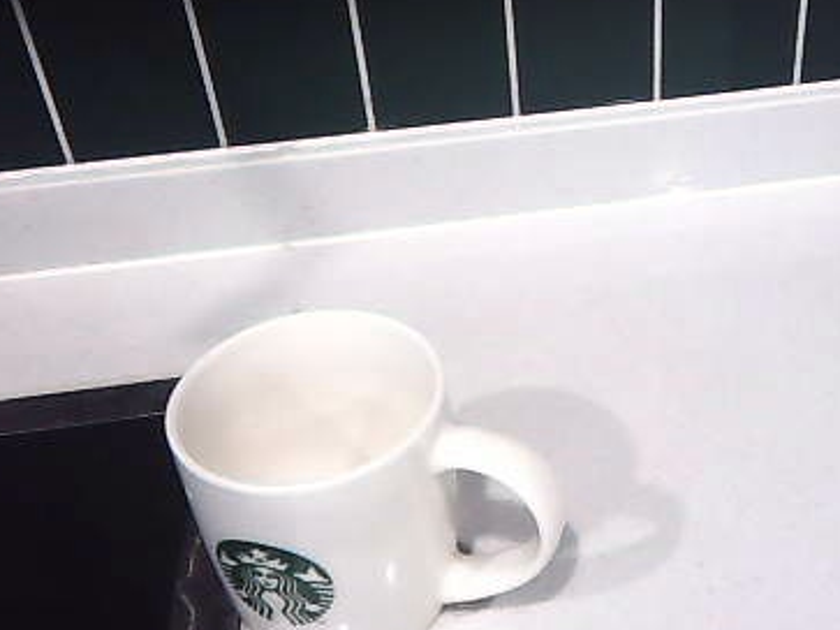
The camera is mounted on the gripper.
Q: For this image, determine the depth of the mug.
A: approximately 37.5 centimetres
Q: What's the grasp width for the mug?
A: approximately 8.3 centimetres
